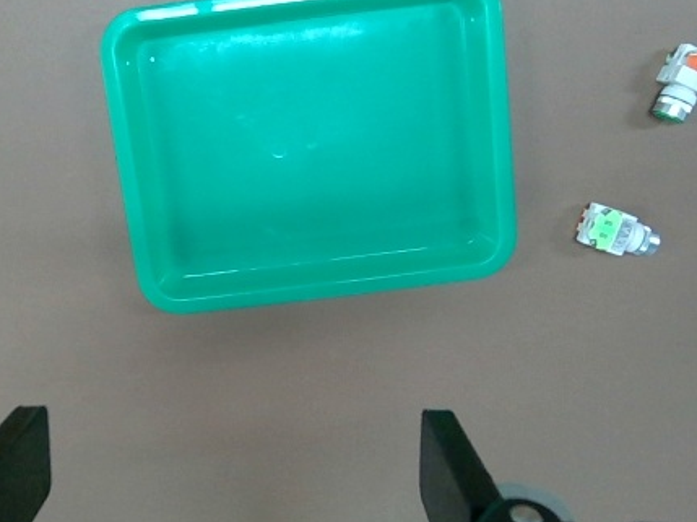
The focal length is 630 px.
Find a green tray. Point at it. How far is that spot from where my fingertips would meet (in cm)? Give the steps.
Where the fingertips would meet: pixel (236, 422), depth ≈ 16.4 cm
Green tray: pixel (312, 135), depth ≈ 55.8 cm
Forward = object depth - fingertip depth = 55.8 - 16.4 = 39.4 cm
Right of the fingertips ≈ 4.2 cm
Down from the fingertips ≈ -10.5 cm
Straight-line distance = sqrt(forward^2 + right^2 + down^2) = sqrt(39.4^2 + 4.2^2 + (-10.5)^2) = 41.0 cm
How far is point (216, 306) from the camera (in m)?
0.55
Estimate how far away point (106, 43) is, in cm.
51.9
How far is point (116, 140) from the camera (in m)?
0.53
